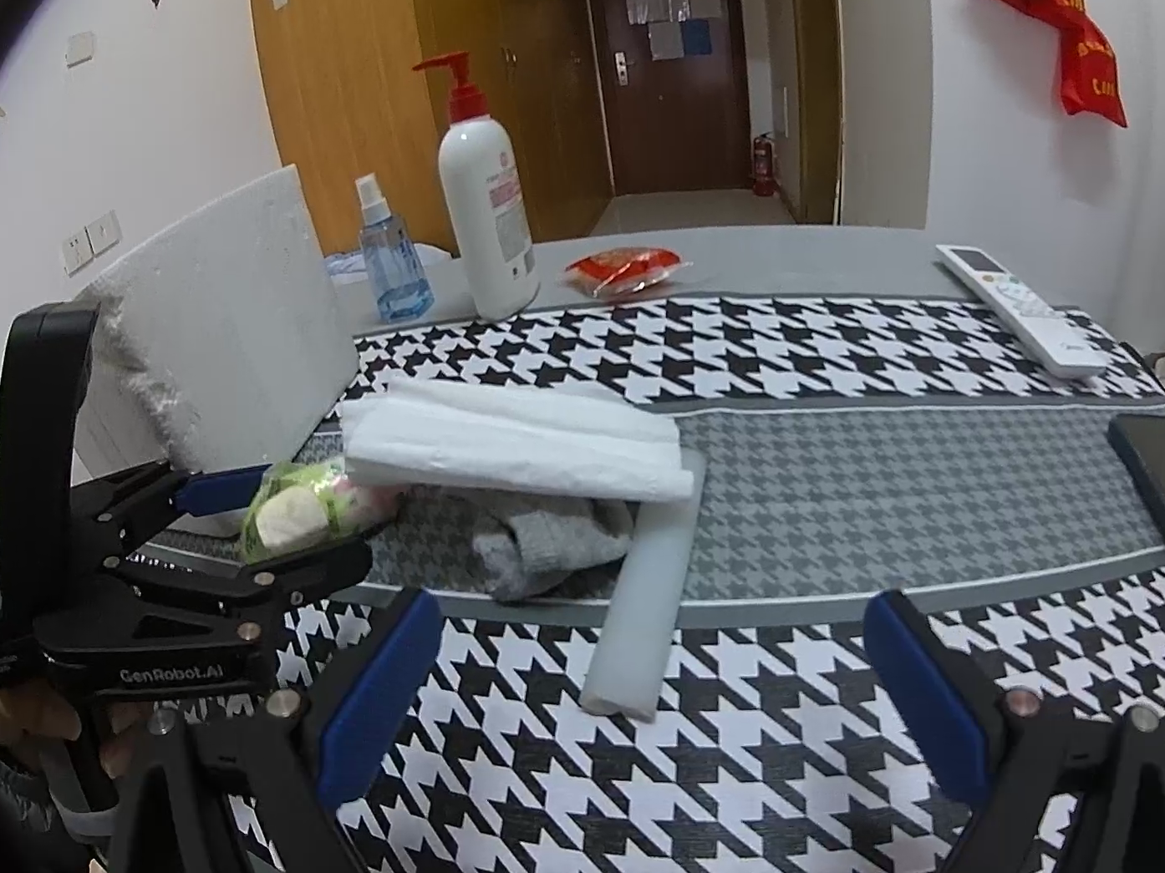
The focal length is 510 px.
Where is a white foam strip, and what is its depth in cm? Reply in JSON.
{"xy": [648, 611], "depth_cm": 15.7}
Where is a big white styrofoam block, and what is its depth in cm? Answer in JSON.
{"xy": [233, 347], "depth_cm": 20.5}
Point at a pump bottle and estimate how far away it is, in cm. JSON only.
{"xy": [486, 212], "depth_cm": 30.4}
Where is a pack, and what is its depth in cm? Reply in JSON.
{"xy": [306, 508], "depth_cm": 18.2}
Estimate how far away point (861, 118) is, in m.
1.383
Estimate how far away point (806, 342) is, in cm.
28.7
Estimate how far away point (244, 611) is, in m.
0.113
